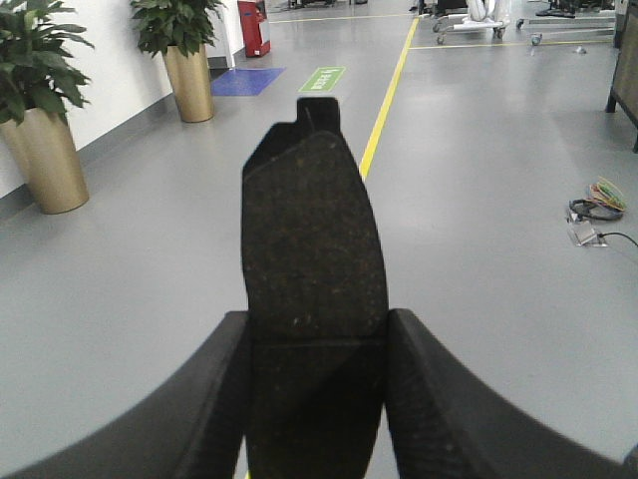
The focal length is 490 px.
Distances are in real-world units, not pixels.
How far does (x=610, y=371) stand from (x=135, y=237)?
1.882 m

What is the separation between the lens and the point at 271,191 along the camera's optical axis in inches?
5.22

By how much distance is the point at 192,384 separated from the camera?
88 millimetres

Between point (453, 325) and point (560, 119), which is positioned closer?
point (453, 325)

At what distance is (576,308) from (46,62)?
7.508 ft

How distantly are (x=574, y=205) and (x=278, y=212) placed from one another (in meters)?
2.312

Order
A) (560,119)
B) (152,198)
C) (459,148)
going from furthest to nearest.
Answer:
(560,119) → (459,148) → (152,198)

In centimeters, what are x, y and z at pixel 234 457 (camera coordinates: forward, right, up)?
(9.8, -1.6, -4.6)

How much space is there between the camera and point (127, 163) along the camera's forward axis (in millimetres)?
3007

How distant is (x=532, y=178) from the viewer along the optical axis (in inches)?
95.55

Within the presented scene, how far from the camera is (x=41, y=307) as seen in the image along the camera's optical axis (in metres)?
1.840

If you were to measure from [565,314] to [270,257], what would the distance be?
170.6 centimetres

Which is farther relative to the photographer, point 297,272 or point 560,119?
point 560,119

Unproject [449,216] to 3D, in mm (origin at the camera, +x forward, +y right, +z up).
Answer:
(2187, 582, 32)

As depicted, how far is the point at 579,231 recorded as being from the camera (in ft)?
6.550

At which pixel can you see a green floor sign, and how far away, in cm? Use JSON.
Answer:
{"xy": [323, 78], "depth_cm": 432.3}

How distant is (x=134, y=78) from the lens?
338.9cm

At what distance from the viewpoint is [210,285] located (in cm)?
187.1
